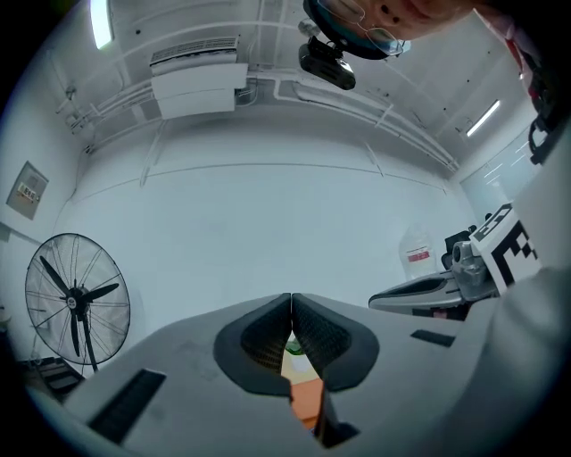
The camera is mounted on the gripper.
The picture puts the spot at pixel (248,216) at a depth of 87.7 cm.
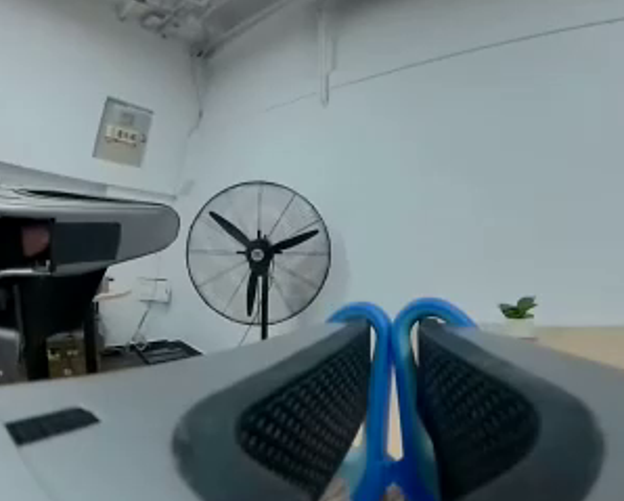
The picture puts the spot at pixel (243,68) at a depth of 246.4 cm.
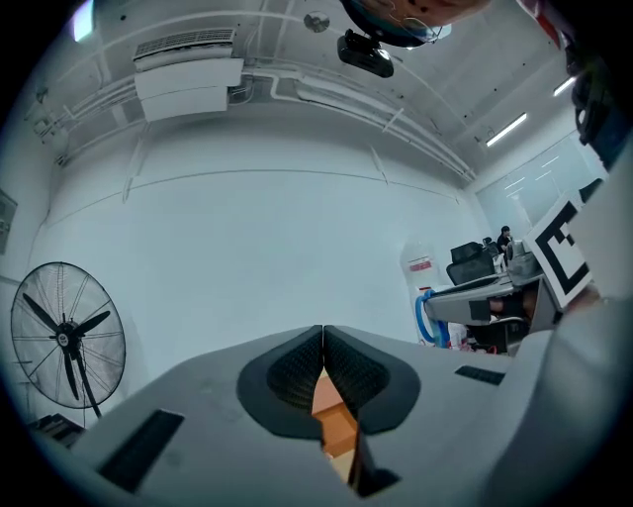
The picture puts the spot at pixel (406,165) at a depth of 200.5 cm.
